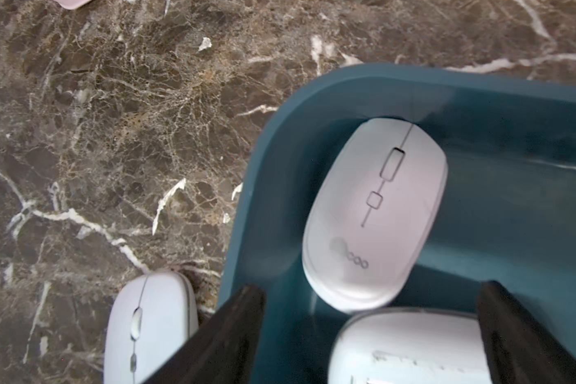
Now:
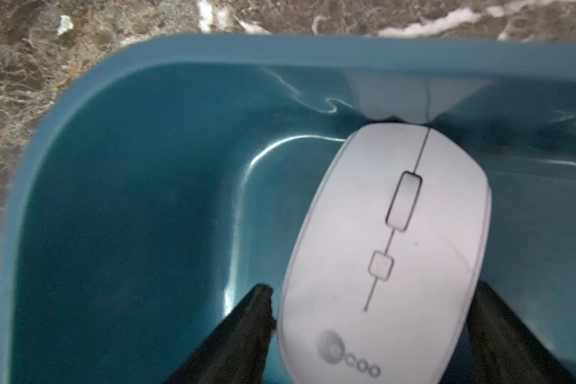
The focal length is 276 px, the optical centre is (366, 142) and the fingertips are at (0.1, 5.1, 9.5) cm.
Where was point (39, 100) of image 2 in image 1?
[176, 96]
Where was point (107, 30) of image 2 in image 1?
[238, 51]
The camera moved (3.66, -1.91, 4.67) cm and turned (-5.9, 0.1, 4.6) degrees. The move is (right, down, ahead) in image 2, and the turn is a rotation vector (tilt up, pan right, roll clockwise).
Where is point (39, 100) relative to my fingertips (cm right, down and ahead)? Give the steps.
In image 1: (176, 96)
Lens distortion: small
Without the rotation = (176, 96) rotated by (5.9, -0.1, -4.6) degrees = (167, 82)
Shift in x = 167 − 39 = 128 px
Pixels from centre = 167 − 366 = -199 px
Depth = (focal length × move right − pixels from centre × move ahead) / shift = (276 × 3.66 − (-199) × 4.67) / 128 = (1010.16 − (-929.33)) / 128 = 1939.49 / 128 = 15.2 cm
Right of the camera = (x − centre x) × depth / focal length = (39 − 366) × 15.2 / 276 = -18.0 cm
Down from the camera = (y − centre y) × depth / focal length = (100 − 142) × 15.2 / 276 = -2.3 cm
From the fingertips = (right, down, depth) − fingertips = (-18.0, -2.3, 15.2) − (0.1, 5.1, 9.5) = (-18.1, -7.4, 5.7) cm
Would the fingertips close on that exact spot? no
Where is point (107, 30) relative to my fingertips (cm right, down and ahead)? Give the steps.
In image 1: (238, 51)
Lens distortion: small
Without the rotation = (238, 51) rotated by (5.9, -0.1, -4.6) degrees = (224, 29)
Shift in x = 224 − 107 = 117 px
Pixels from centre = 224 − 366 = -142 px
Depth = (focal length × move right − pixels from centre × move ahead) / shift = (276 × 3.66 − (-142) × 4.67) / 117 = (1010.16 − (-663.14)) / 117 = 1673.3 / 117 = 14.3 cm
Right of the camera ≈ -13.5 cm
Down from the camera ≈ -5.4 cm
From the fingertips = (right, down, depth) − fingertips = (-13.5, -5.4, 14.3) − (0.1, 5.1, 9.5) = (-13.6, -10.5, 4.8) cm
Would the fingertips close on that exact spot? no
